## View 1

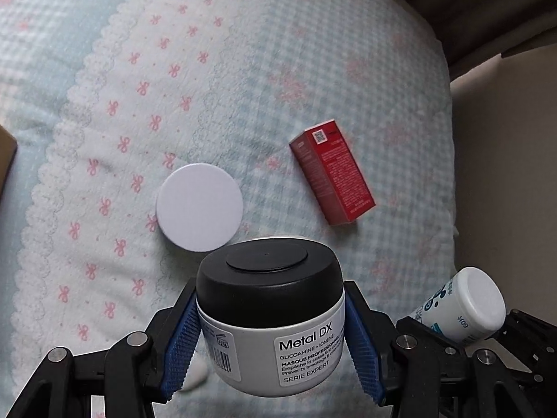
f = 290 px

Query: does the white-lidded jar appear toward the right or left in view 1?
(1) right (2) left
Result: (1) right
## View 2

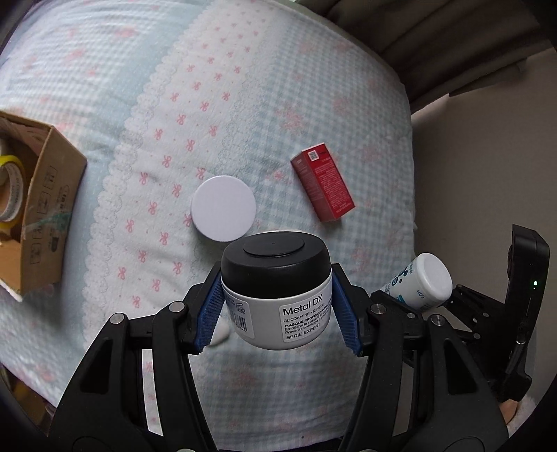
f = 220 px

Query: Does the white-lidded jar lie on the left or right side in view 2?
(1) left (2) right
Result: (2) right
